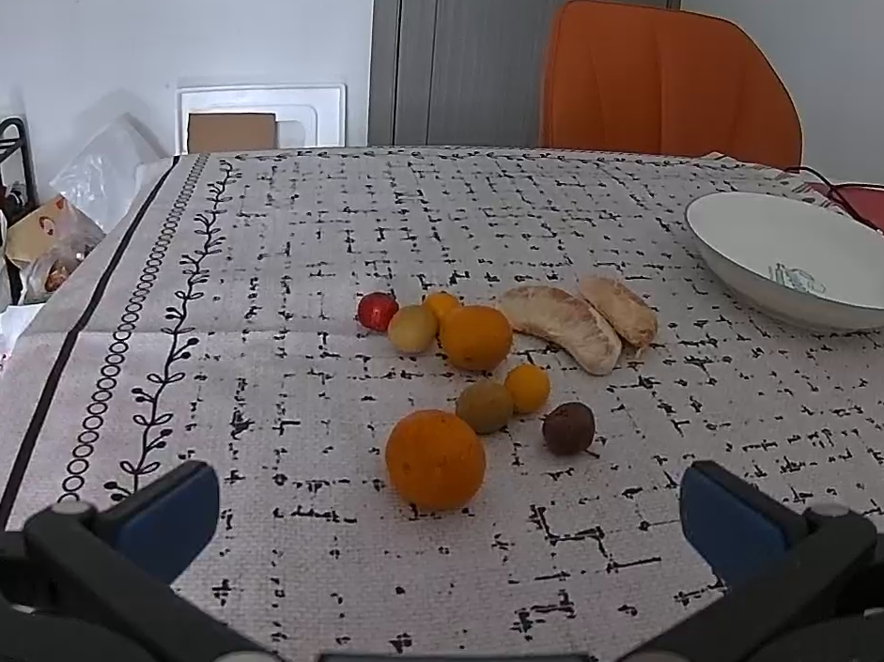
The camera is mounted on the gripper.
### If you cut the picture in two and binned the half without the part of the white bowl at 807,264, which half, right or left, did you bin?
Left.

### Scanning upward from the bottom edge of the image, which of the small orange fruit at 437,459 or the red fruit at 379,306 do you hit first?
The small orange fruit.

### Were the photo printed and hung upside down on a wall, which of the red fruit at 379,306 or the small orange fruit at 437,459 would be seen nearer the floor?
The red fruit.

